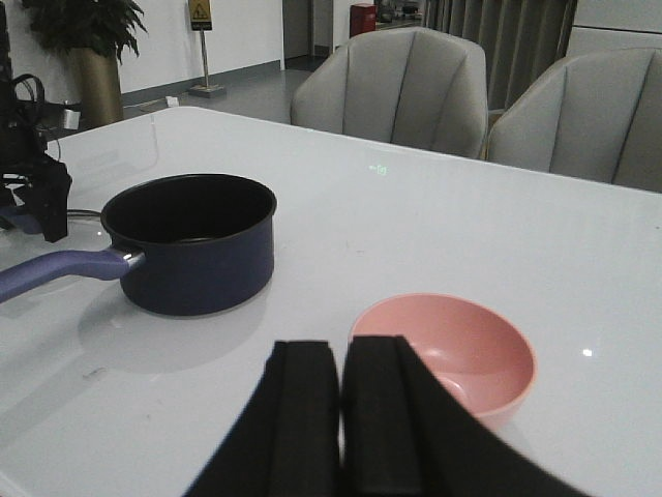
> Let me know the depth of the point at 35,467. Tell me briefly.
The depth at the point at 35,467 is 348 millimetres.
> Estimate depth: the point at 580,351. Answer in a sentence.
Looking through the camera, the point at 580,351 is about 460 millimetres away.
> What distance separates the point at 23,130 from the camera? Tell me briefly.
The depth of the point at 23,130 is 517 millimetres.
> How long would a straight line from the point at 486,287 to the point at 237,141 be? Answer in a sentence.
distance from the point at 486,287 to the point at 237,141 is roughly 604 millimetres
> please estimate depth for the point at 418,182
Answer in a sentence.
The estimated depth of the point at 418,182 from the camera is 812 millimetres.
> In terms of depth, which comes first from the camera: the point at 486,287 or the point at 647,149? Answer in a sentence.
Checking the point at 486,287 against the point at 647,149, the one with less depth is the point at 486,287.
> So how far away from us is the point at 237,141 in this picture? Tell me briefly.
The point at 237,141 sits 985 millimetres from the camera.
